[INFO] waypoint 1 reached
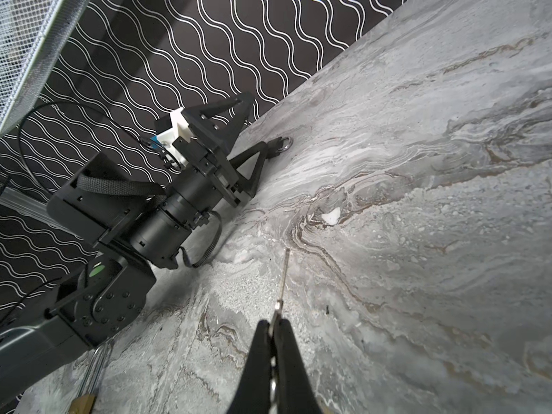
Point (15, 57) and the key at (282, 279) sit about 48 cm from each other.
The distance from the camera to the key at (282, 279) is 24 cm.
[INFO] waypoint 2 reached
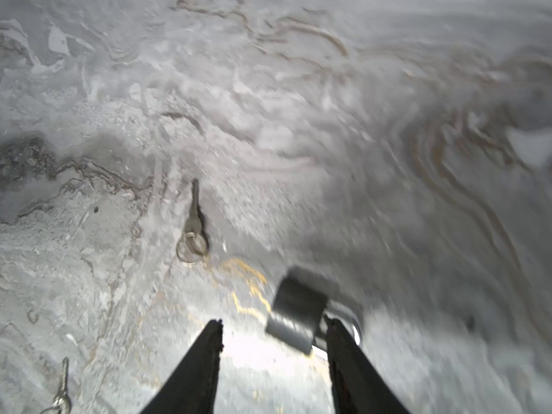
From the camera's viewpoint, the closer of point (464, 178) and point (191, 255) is point (464, 178).
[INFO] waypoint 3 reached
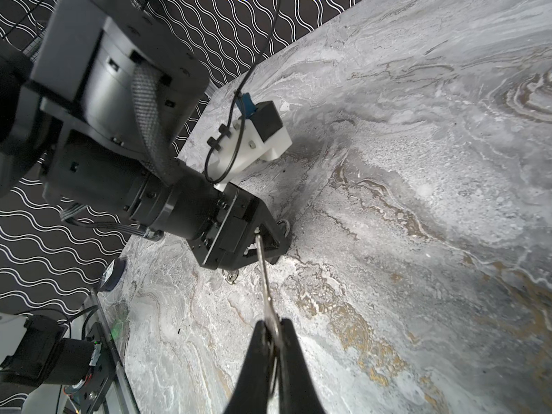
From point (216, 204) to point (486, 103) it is 25 cm.
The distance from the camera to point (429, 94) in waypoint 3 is 24 cm.
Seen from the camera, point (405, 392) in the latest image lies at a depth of 15 cm.
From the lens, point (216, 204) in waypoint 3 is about 20 cm away.
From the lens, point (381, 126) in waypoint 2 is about 13 cm away.
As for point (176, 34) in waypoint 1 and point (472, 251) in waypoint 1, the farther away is point (176, 34) in waypoint 1.
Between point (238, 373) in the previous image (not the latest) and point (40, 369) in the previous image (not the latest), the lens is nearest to point (238, 373) in the previous image (not the latest).
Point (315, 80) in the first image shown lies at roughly 42 cm from the camera.
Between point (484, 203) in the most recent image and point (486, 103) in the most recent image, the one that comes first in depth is point (484, 203) in the most recent image.
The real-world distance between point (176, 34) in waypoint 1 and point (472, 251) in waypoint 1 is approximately 53 cm.
